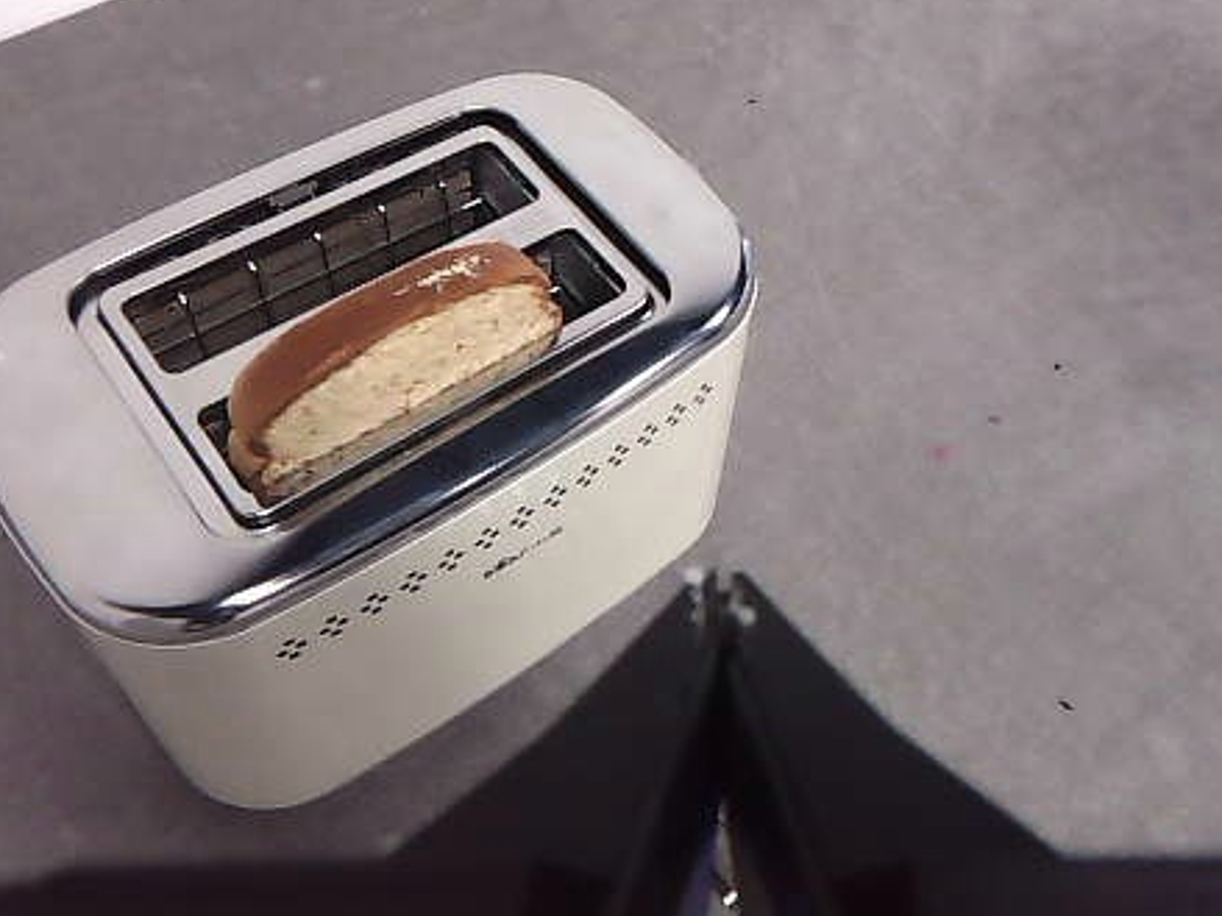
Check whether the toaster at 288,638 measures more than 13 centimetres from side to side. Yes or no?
Yes

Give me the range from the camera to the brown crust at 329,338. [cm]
35.6 centimetres

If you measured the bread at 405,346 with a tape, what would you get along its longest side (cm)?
10.3 centimetres

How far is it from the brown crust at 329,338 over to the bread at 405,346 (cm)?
2.1 centimetres

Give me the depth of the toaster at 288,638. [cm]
38.2 centimetres

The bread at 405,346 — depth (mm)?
363 millimetres

